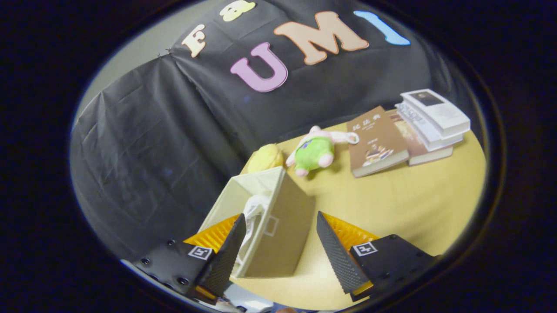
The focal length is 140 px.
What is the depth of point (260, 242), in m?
0.182
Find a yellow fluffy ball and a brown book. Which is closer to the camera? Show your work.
Yellow fluffy ball: at (267, 159), depth: about 53.9 cm
Brown book: at (380, 151), depth: about 30.2 cm
Comparison: 30.2 < 53.9
Closer to the camera: brown book
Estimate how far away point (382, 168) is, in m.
0.299
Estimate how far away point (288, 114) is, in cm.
80.0
